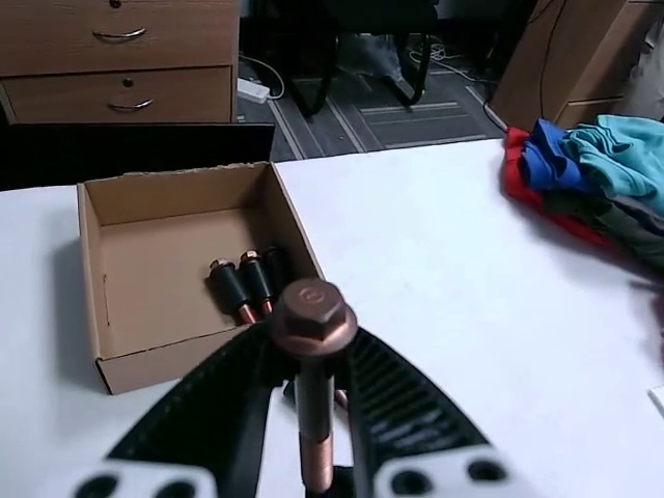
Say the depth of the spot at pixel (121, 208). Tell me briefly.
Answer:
About 376 millimeters from the camera.
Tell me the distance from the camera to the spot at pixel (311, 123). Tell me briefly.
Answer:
Its depth is about 1791 millimeters.
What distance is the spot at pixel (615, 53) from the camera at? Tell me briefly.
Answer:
About 1569 millimeters.
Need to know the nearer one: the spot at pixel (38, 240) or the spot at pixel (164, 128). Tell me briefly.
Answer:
Closer: the spot at pixel (38, 240)
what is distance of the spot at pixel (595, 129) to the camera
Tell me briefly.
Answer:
It's roughly 494 millimeters from the lens.
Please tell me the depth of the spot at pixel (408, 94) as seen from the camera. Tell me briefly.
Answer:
That's 2062 millimeters.
